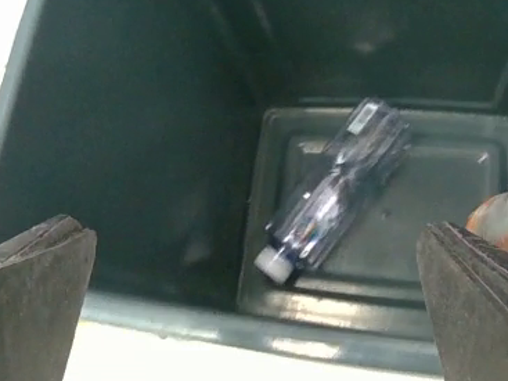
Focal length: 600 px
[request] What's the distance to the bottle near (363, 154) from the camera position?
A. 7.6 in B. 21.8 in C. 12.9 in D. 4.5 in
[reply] B
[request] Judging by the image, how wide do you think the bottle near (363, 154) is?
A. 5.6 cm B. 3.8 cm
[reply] A
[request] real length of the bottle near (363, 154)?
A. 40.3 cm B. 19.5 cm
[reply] B
